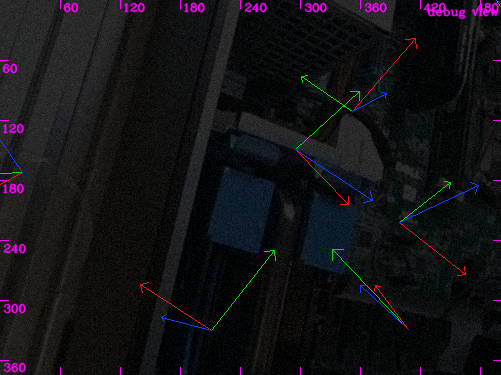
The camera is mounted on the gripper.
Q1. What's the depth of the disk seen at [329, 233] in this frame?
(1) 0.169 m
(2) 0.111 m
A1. 1

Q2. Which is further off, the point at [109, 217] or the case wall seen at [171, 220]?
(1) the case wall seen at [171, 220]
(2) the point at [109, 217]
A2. 2

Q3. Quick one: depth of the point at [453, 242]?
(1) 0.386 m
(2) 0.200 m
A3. 1

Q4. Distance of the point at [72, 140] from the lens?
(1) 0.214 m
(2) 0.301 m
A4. 2

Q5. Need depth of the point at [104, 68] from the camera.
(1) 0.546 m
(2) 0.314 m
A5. 2

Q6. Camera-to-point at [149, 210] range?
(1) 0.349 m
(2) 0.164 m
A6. 2

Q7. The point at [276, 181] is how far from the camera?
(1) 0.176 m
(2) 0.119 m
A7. 1

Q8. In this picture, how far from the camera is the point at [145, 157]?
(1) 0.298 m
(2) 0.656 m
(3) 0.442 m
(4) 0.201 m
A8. 4

